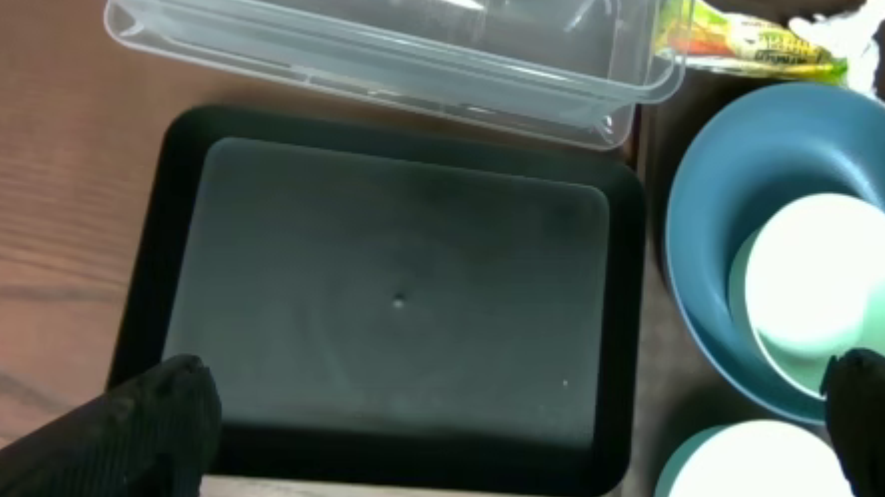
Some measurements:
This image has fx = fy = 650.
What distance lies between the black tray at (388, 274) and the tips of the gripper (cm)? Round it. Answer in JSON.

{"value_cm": 30}

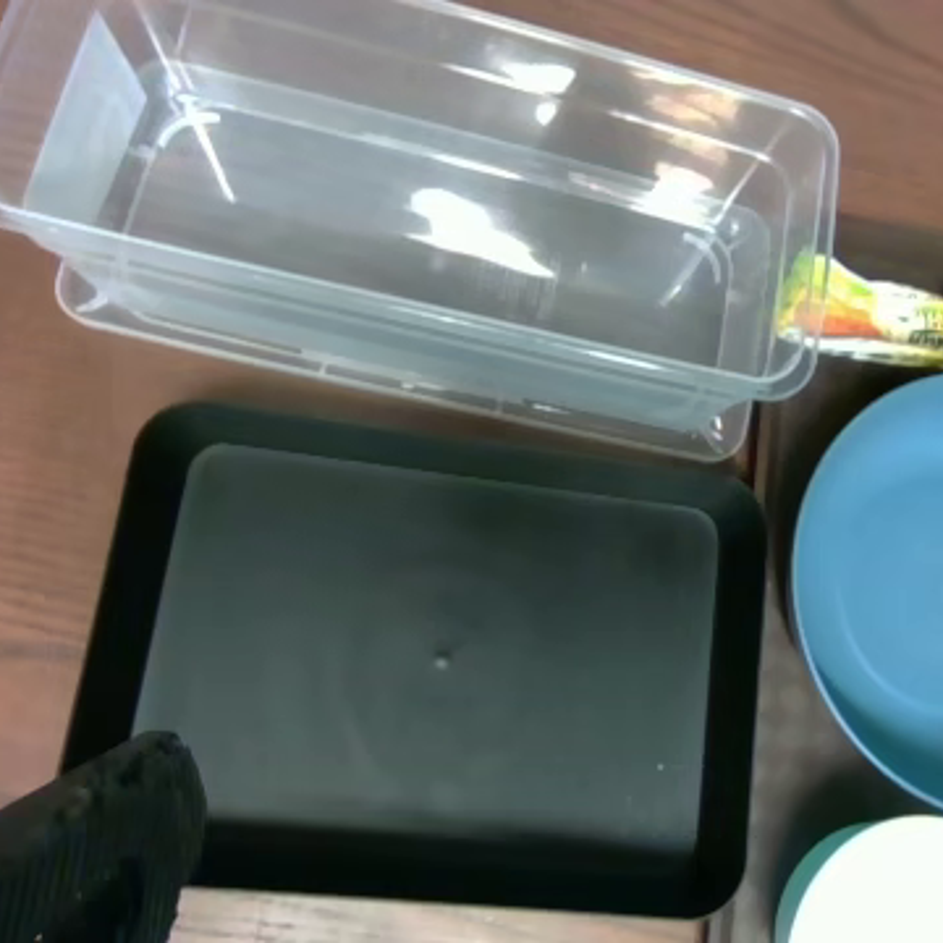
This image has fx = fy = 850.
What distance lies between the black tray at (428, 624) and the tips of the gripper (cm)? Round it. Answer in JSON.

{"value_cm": 30}

